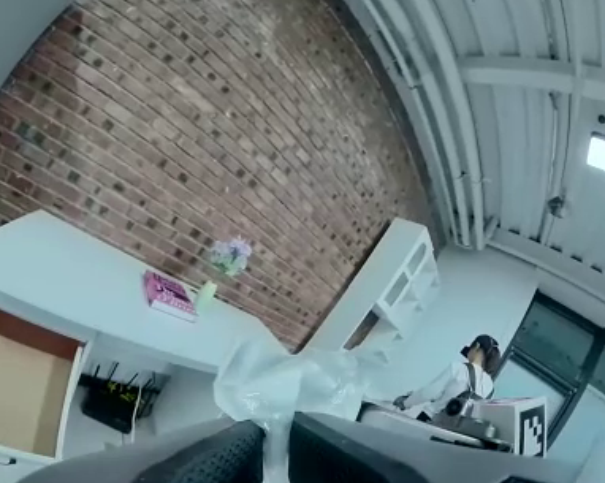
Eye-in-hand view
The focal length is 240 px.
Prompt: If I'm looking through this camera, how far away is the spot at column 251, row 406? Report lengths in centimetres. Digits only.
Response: 8.0

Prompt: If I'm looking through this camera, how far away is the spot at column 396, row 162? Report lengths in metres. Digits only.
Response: 1.917

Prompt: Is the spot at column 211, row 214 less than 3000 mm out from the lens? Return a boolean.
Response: True

